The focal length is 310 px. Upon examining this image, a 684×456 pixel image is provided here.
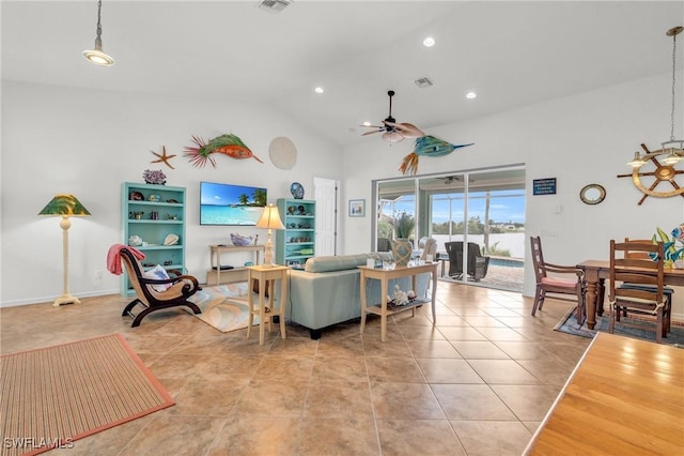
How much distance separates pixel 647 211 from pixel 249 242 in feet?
20.7

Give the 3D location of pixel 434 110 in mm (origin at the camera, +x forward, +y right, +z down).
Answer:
(5762, 1696, -2148)

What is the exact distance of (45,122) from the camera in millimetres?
4426

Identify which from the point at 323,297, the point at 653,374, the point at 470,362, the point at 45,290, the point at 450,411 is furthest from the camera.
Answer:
the point at 45,290

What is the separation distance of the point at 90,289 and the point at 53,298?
1.38 feet

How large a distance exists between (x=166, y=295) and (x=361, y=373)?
2.68 meters

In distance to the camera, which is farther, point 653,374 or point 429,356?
point 429,356

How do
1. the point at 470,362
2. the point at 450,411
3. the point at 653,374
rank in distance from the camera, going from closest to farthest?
the point at 653,374, the point at 450,411, the point at 470,362

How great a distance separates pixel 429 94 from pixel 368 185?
279 centimetres

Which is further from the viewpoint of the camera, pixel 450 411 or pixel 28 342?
pixel 28 342

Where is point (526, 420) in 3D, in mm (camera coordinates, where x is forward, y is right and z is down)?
(1940, 1139, 1186)

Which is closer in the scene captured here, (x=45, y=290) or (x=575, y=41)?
(x=575, y=41)

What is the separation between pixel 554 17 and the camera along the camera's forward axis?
3.49 meters

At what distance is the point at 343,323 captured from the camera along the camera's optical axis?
3715 mm

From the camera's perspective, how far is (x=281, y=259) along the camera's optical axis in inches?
272

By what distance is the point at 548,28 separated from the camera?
363 cm

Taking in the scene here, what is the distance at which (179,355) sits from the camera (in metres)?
2.81

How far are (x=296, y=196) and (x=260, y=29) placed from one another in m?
3.69

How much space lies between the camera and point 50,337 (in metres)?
3.19

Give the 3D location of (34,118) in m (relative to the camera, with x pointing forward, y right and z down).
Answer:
(4.35, -4.26, -1.52)

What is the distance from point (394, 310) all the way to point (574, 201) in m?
3.55

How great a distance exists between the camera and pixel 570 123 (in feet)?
15.7

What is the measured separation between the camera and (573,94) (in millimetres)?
4738
